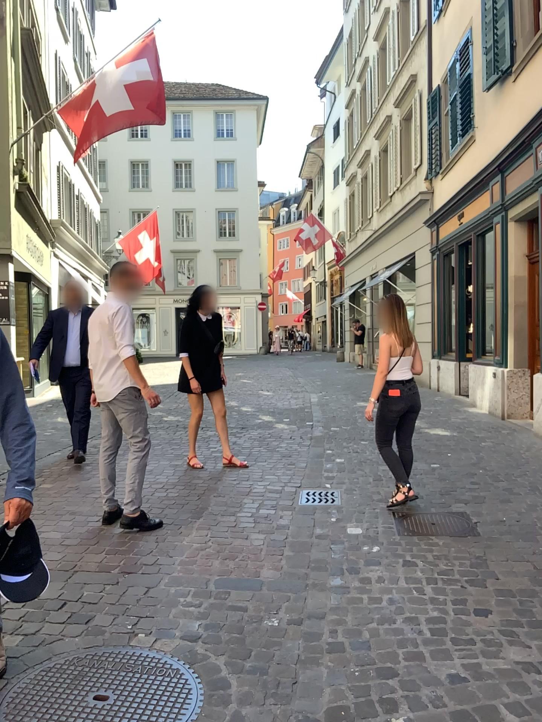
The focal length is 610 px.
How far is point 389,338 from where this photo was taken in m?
4.40

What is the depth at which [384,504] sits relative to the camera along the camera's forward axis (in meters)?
4.47

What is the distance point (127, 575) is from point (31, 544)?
1.51 meters

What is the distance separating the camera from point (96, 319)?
12.8 feet

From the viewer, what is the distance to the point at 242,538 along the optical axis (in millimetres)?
3771

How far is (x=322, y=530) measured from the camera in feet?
12.9

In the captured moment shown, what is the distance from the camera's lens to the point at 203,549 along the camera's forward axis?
358 centimetres

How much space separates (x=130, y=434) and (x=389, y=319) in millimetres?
1979

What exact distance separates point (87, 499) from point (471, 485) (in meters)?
2.97

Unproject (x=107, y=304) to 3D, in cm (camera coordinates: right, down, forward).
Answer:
(-107, -35, 391)

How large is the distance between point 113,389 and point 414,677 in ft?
8.31

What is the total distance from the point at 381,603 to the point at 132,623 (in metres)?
1.16

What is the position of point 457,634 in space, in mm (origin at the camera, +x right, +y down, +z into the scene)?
(786, 1171, 2570)

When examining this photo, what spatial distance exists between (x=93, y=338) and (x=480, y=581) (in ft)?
8.88

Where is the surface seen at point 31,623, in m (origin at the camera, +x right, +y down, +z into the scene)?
(-1.08, 1.18, 2.71)

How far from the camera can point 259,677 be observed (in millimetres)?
2309

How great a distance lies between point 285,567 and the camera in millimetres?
3350

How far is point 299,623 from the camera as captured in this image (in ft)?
8.91
